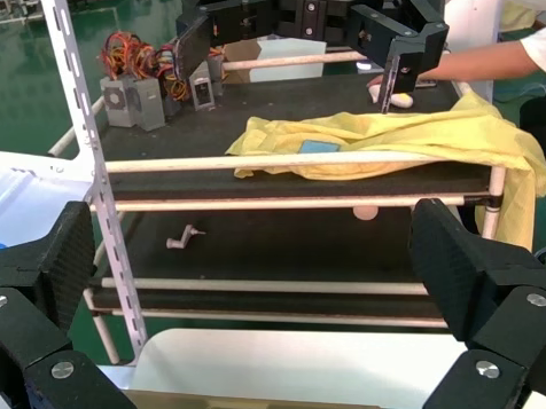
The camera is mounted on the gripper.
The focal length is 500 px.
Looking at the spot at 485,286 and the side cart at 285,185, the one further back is the side cart at 285,185.
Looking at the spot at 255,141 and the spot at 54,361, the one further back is the spot at 255,141.
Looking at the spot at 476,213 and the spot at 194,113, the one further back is the spot at 194,113.
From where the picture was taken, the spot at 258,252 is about 1.6 m away.
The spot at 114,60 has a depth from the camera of 1.5 m.
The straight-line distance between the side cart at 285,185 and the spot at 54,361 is 1.1 m.
